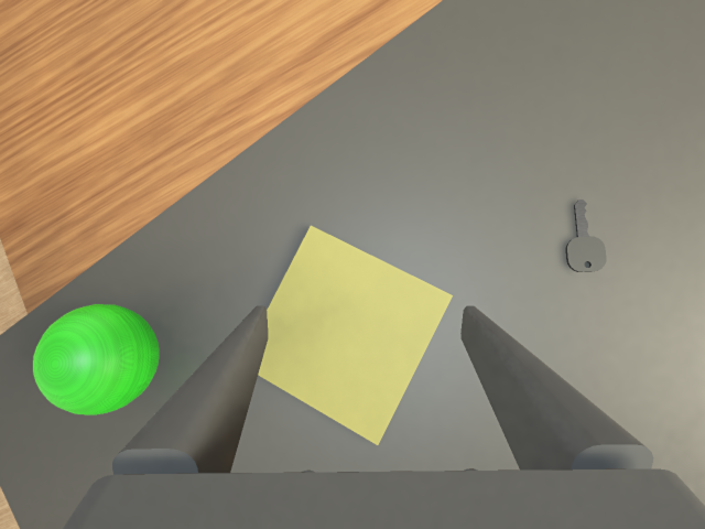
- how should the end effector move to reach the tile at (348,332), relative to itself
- 0.6 cm to the left, 4.7 cm down, 7.5 cm forward
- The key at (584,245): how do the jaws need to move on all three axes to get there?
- 13.6 cm to the right, 0.8 cm up, 7.9 cm forward
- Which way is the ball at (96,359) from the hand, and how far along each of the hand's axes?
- 14.6 cm to the left, 4.5 cm down, 4.3 cm forward
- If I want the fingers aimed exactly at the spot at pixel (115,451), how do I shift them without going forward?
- 16.6 cm to the left, 13.4 cm down
